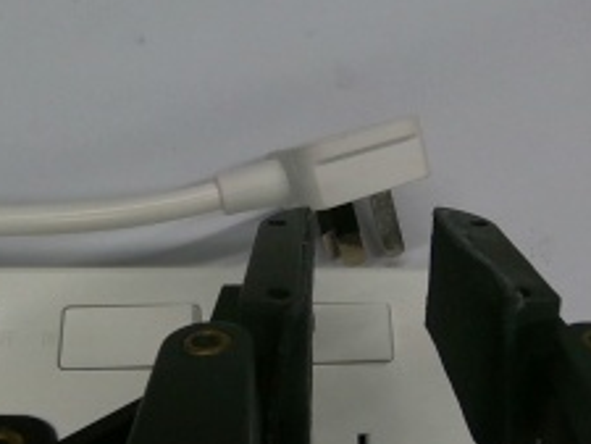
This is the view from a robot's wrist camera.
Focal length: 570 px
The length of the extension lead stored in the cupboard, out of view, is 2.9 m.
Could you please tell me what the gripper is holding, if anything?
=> The gripper doesn't appear to be holding anything, as there is a gap between its fingers.
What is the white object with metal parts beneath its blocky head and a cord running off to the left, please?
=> It looks like a white electrical plug on a cable.
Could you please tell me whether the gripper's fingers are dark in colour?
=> Yes, the gripper's fingers are dark.
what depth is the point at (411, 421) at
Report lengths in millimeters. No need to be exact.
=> 125
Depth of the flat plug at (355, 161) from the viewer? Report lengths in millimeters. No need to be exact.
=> 135
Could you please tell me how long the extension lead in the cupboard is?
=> 2.9 m
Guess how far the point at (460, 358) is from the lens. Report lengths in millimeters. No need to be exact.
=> 92
